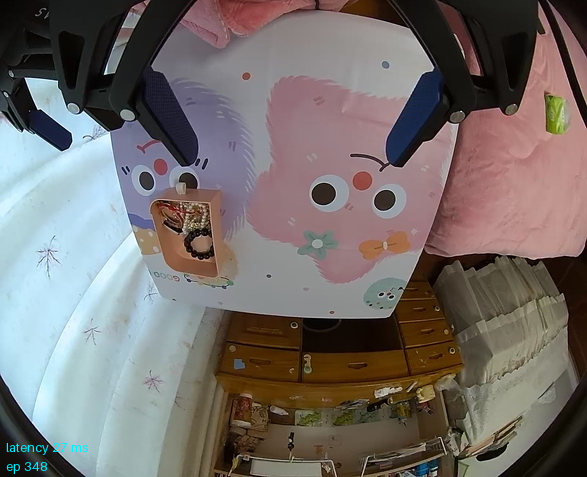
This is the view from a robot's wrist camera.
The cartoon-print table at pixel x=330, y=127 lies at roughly 0.321 meters from the camera.
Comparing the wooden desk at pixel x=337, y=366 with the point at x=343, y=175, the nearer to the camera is the point at x=343, y=175.
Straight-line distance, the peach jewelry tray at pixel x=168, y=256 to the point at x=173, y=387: 0.361 meters.
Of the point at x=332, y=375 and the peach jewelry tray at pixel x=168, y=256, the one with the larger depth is the point at x=332, y=375.
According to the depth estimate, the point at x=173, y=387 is 0.421 meters from the camera.
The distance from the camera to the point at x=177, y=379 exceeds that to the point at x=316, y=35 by 0.202 meters.
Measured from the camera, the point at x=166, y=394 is 0.391 meters away.
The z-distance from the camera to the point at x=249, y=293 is 0.526 meters.
